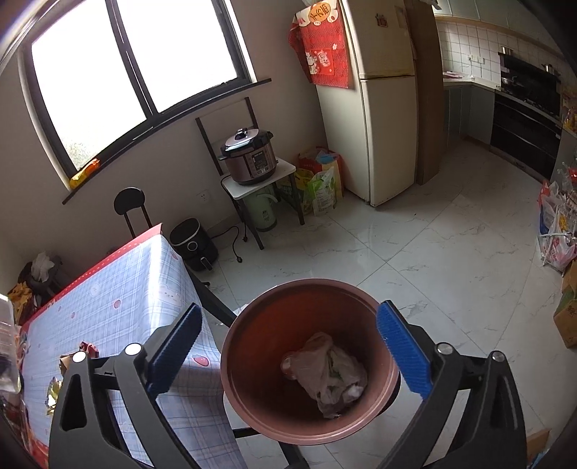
Q1. Give the depth of the brown bin near x=252, y=407 relative to the camera. [m]
A1. around 0.249 m

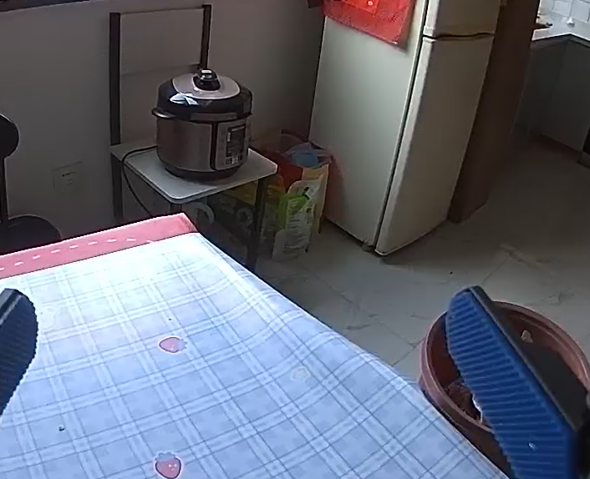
Q2. Give the depth of the cream refrigerator near x=426, y=68 relative to the camera. [m]
A2. around 1.535 m

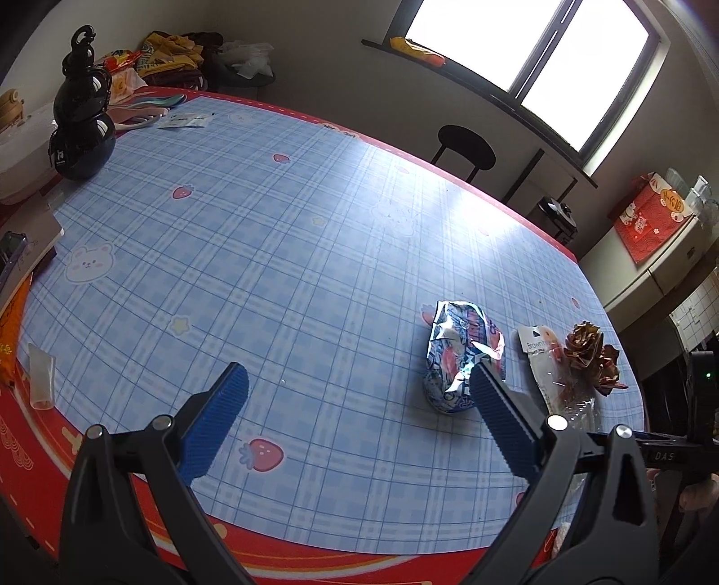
Q3. Give the depth of the blue checked tablecloth near x=270, y=252 relative to the camera. [m]
A3. around 0.262 m

